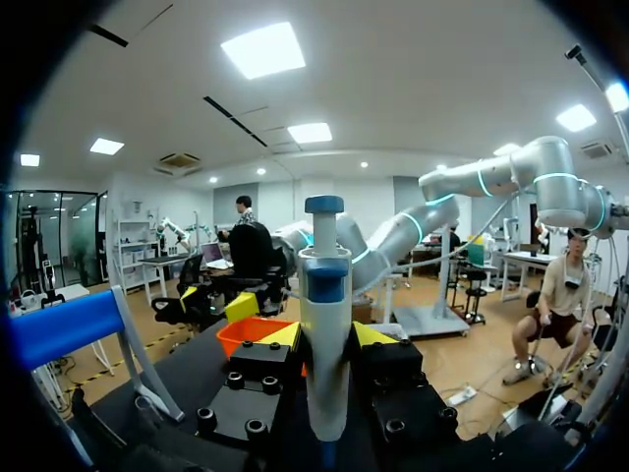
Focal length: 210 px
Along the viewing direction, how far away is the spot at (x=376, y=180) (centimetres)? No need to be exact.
approximately 506 cm

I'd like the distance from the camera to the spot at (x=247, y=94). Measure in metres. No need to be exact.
approximately 1.72 m

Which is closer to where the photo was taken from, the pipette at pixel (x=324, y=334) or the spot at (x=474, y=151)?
the pipette at pixel (x=324, y=334)

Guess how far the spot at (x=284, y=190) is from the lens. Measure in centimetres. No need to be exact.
approximately 544 cm

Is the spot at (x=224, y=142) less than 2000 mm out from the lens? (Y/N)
N

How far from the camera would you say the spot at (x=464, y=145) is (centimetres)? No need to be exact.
approximately 276 cm

